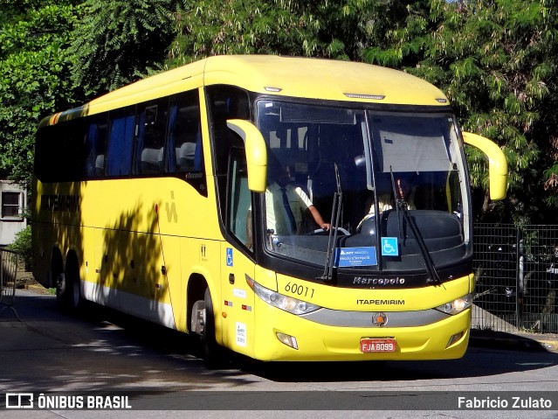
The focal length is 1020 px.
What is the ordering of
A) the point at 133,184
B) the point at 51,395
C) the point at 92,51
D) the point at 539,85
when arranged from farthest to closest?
the point at 92,51 > the point at 539,85 > the point at 133,184 > the point at 51,395

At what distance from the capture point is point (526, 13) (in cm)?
1816

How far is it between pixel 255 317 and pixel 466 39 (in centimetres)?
974

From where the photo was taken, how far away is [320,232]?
36.4 ft

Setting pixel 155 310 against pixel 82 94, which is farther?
pixel 82 94

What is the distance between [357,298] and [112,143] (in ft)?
23.5

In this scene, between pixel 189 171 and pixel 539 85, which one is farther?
pixel 539 85

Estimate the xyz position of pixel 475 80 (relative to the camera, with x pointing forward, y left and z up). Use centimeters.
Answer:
(1902, -365, 240)

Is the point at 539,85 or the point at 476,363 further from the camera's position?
the point at 539,85

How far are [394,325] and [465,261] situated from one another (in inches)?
48.2

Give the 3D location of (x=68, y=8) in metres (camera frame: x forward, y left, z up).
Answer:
(33.12, 6.82, 6.51)

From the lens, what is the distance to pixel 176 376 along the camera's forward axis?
1202cm

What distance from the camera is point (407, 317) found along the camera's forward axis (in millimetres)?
11243

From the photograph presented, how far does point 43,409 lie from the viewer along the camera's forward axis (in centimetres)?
960

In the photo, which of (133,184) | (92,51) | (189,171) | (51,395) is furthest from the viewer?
(92,51)

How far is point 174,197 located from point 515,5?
8.23m

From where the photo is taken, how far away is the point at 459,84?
62.4ft

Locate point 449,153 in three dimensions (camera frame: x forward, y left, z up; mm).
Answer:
(12016, -2001, 657)

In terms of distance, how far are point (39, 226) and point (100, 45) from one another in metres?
7.19

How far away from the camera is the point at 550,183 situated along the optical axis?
1925cm

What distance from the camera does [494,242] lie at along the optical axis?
1780 cm

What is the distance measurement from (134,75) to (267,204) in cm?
1654

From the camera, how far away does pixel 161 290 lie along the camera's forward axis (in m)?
14.4
